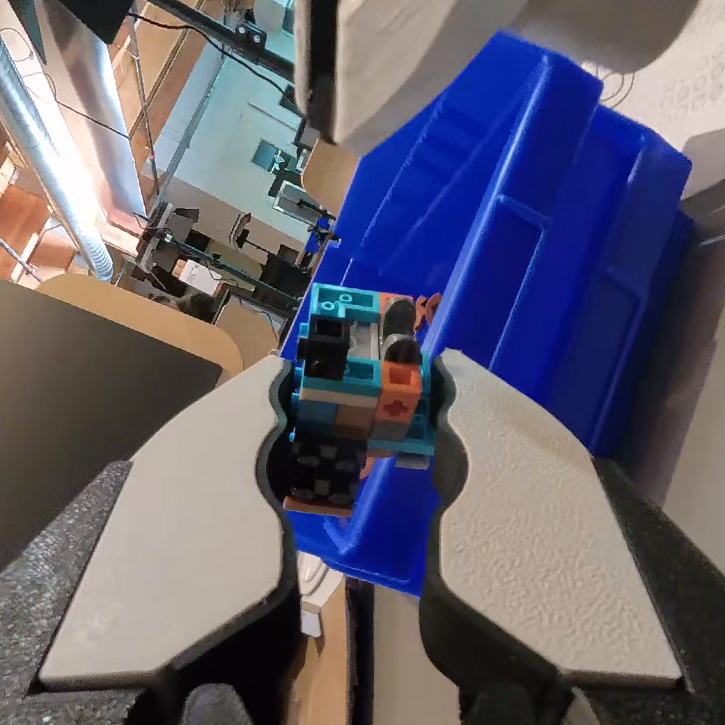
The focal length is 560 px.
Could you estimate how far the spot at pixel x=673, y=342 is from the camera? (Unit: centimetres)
Approx. 24.0 cm
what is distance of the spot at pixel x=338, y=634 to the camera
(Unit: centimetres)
Approx. 40.2 cm
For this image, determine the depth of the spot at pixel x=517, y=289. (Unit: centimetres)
Approx. 20.7 cm
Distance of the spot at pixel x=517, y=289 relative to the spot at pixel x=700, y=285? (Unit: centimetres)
Approx. 9.2 cm
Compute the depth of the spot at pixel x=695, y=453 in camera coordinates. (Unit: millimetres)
Approx. 203 mm
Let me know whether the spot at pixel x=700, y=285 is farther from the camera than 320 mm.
No
